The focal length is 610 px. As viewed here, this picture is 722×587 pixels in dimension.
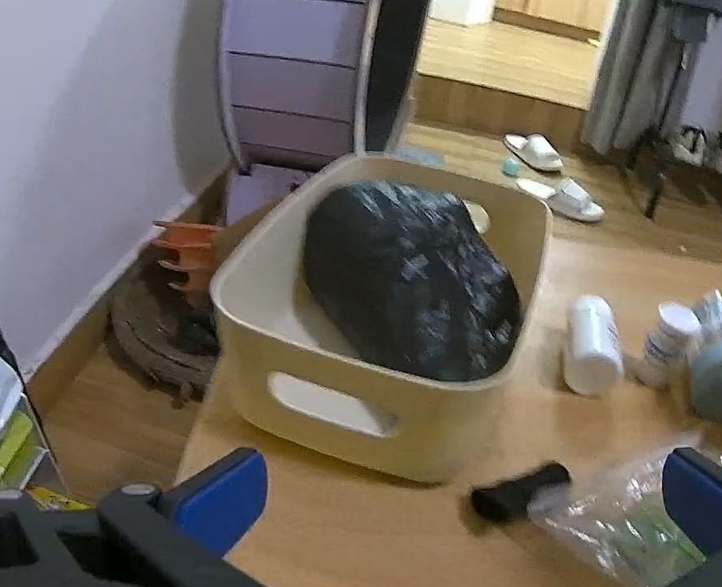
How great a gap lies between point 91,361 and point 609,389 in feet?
3.065

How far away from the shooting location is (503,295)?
32.1 centimetres

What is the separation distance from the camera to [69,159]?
84.9 cm

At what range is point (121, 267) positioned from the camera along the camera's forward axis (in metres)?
1.078

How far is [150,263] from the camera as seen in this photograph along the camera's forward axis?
1.120m

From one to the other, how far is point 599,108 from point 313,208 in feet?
5.925

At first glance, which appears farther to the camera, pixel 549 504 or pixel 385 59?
pixel 385 59

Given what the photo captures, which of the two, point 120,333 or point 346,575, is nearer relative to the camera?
point 346,575

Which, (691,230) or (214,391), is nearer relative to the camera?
(214,391)

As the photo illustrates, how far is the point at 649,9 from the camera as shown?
5.216ft

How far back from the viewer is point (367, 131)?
156.2cm

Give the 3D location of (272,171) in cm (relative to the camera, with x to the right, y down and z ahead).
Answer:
(-19.0, -25.4, 124.4)

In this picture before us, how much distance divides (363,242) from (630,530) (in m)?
0.195

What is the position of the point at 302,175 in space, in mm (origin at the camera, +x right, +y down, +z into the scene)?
(-125, -243, 1235)

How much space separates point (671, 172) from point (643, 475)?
2.007 m

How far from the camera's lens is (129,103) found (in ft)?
3.204

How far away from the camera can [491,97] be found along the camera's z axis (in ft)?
6.626
